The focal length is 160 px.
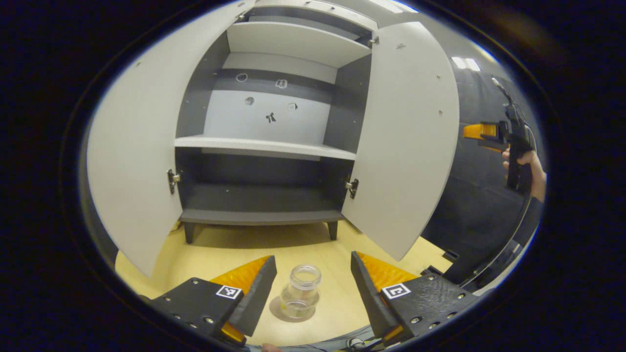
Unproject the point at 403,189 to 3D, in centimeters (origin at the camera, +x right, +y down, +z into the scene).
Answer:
(18.9, 2.7, 28.4)

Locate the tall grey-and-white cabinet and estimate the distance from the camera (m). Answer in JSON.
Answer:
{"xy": [266, 146], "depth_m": 0.319}

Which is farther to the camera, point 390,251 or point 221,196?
point 221,196

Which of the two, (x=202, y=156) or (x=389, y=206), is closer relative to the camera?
(x=389, y=206)

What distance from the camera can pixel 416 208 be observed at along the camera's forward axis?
0.822 ft

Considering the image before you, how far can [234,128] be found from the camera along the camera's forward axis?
0.517 m

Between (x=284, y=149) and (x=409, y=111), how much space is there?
29.5cm

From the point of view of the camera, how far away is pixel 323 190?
23.85 inches

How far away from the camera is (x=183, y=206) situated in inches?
12.28

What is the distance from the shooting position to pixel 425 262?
0.396 m

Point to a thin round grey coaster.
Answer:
(278, 312)

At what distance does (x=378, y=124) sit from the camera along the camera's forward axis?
1.156 ft

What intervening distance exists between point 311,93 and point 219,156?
0.465m

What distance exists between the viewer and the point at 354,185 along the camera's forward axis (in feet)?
1.408

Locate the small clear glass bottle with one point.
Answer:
(300, 292)

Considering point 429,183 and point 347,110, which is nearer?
point 429,183

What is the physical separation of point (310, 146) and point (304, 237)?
0.335 metres

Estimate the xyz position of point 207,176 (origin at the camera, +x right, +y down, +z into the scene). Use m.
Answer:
(-0.405, -0.010, 0.509)

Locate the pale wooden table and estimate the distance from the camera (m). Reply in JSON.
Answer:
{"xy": [225, 254], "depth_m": 0.343}

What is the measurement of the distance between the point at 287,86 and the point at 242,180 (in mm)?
459

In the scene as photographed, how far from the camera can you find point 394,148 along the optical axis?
12.15 inches
